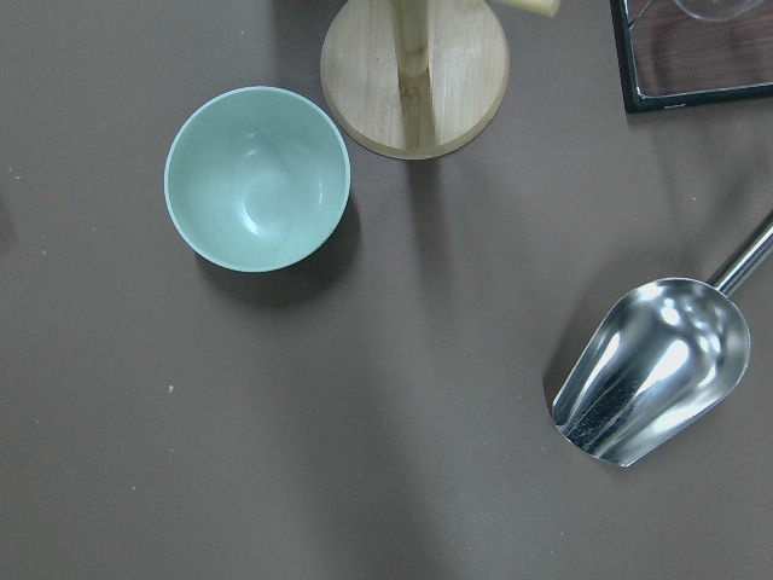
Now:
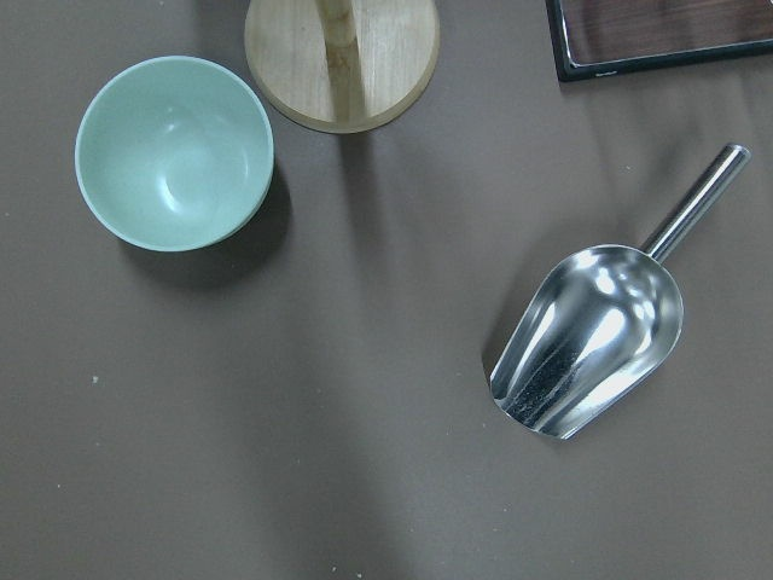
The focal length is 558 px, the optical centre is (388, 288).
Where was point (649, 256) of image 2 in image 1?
[716, 290]
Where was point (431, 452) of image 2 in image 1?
[490, 473]
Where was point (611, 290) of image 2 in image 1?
[676, 321]
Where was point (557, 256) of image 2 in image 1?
[623, 286]
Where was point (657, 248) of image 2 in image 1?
[725, 282]
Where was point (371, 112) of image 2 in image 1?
[441, 140]
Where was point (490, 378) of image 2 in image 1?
[552, 405]
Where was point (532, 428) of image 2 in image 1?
[591, 454]
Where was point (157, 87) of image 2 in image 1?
[240, 114]
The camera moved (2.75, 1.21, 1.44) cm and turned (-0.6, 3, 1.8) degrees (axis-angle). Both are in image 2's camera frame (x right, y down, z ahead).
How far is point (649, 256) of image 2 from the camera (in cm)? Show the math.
In image 1: (716, 290)
Lens distortion: small
Corrected for the turn = (716, 290) rotated by (0.6, -3, -1.8) degrees = (678, 275)
Disparity in x = 678 − 649 = 29 px
Pixels from centre = 678 − 388 = 290 px
Depth = (focal length × move right − pixels from centre × move ahead) / disparity = (558 × 2.75 − 290 × 1.44) / 29 = (1534.5 − 417.6) / 29 = 1116.9 / 29 = 38.5 cm
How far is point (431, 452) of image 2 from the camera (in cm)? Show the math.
In image 1: (490, 473)
Lens distortion: small
Corrected for the turn = (490, 473) rotated by (0.6, -3, -1.8) degrees = (465, 462)
Disparity in x = 465 − 431 = 34 px
Pixels from centre = 465 − 388 = 77 px
Depth = (focal length × move right − pixels from centre × move ahead) / disparity = (558 × 2.75 − 77 × 1.44) / 34 = (1534.5 − 110.88) / 34 = 1423.62 / 34 = 41.9 cm
